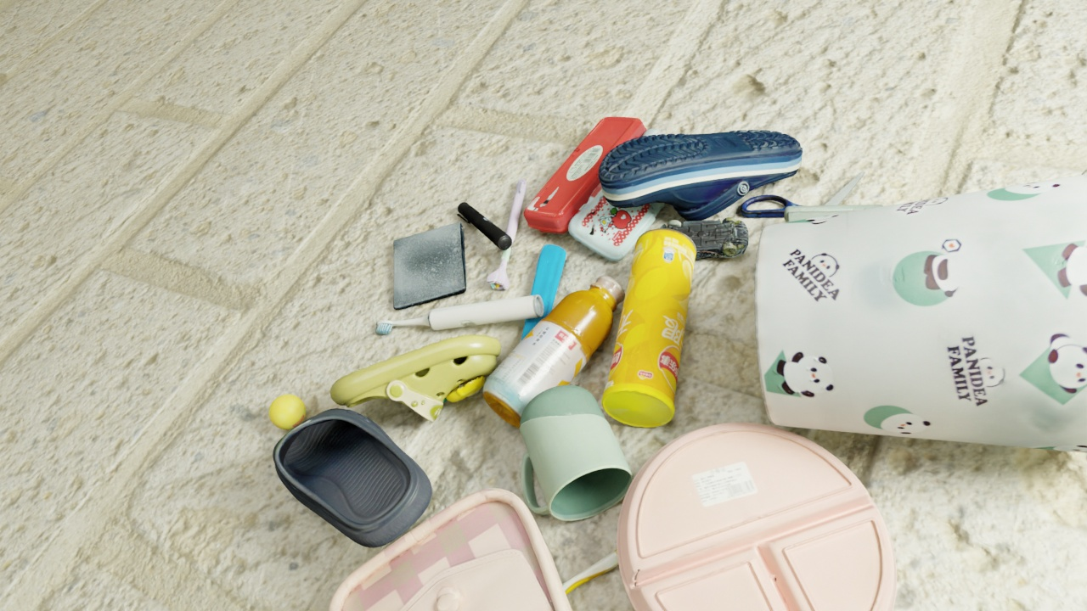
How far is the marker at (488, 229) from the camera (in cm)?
99.9
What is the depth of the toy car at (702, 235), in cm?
89.4
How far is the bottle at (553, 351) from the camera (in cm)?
83.0
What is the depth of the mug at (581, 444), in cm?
74.7
